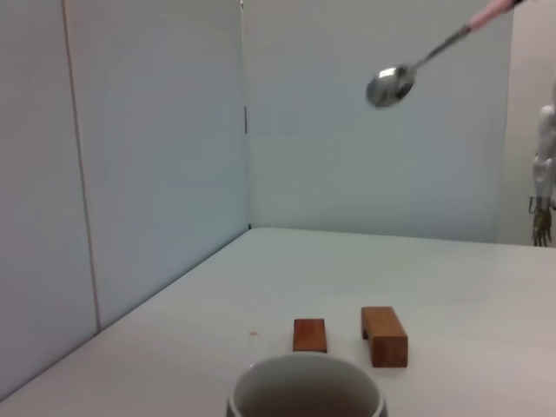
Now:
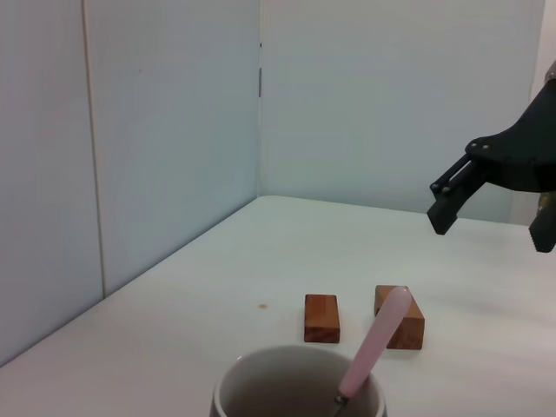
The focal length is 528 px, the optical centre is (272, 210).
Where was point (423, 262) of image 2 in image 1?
[409, 284]
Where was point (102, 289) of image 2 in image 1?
[96, 324]
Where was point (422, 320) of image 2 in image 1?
[405, 337]
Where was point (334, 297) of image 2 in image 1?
[321, 321]
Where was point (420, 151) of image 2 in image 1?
[402, 177]
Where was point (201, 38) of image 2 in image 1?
[185, 80]
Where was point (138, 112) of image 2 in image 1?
[127, 152]
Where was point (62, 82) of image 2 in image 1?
[53, 128]
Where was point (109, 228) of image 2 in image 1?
[102, 264]
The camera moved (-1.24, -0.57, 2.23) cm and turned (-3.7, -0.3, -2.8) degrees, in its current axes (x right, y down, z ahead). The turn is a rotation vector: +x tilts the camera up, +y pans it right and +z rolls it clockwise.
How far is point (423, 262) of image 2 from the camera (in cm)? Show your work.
In image 1: (409, 284)
Lens distortion: small
Without the rotation = (409, 284) rotated by (3.7, 0.3, 2.8) degrees = (408, 256)
Parallax in x = 408 − 423 = -15 px
Pixels from centre = 408 − 272 = 136 px
Depth = (focal length × move right − pixels from centre × move ahead) / parallax = (528 × (-1.24) − 136 × 2.23) / (-15) = (-654.72 − 303.28) / (-15) = -958 / (-15) = 63.9 cm
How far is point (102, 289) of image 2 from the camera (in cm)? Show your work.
In image 1: (96, 324)
Lens distortion: small
Without the rotation = (96, 324) rotated by (3.7, 0.3, 2.8) degrees = (97, 280)
Parallax in y = 280 − 289 = -9 px, too small to triangulate
Depth ≈ 52.9 cm
